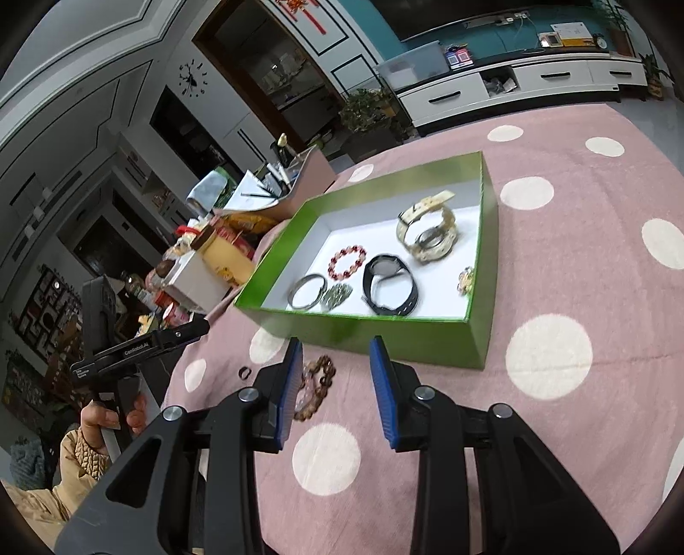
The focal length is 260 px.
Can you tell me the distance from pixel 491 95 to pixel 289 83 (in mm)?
3362

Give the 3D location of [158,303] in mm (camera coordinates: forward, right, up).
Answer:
(665, -548, -78)

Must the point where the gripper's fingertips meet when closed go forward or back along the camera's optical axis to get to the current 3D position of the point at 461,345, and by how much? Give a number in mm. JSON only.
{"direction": "forward", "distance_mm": 19}

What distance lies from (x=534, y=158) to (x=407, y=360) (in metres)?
0.331

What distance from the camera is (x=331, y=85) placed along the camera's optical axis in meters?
1.782

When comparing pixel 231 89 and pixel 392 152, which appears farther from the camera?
pixel 231 89

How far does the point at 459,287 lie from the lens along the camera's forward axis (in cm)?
21.6

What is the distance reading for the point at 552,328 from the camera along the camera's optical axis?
149 mm

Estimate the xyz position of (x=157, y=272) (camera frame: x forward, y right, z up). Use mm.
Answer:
(484, -401, 12)

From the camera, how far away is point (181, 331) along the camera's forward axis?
234mm

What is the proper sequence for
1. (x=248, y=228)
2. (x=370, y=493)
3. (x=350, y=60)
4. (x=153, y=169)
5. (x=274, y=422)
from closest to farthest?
(x=274, y=422) → (x=370, y=493) → (x=248, y=228) → (x=350, y=60) → (x=153, y=169)

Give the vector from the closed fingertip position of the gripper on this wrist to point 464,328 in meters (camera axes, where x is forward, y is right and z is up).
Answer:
(0.003, 0.068, 0.008)

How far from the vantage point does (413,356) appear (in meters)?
0.195

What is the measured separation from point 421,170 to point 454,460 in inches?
11.57

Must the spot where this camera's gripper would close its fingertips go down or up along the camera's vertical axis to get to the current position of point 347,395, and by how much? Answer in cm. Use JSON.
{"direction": "down", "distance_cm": 7.2}

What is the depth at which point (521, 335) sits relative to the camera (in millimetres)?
164

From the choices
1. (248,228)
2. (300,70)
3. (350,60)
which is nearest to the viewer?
(248,228)

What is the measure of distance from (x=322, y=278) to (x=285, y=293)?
0.057 m

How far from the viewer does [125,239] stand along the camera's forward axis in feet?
11.913

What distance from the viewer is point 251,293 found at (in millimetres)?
329

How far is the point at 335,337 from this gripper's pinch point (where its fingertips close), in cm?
10.4

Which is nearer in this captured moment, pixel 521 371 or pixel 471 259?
pixel 521 371

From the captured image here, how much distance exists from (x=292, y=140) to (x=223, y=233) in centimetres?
247.9

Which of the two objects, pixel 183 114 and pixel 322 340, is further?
pixel 183 114

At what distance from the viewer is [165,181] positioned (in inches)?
115.82

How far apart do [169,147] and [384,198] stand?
4.067m

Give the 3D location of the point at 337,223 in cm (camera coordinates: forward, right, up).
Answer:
(41.9, -0.1, 8.7)
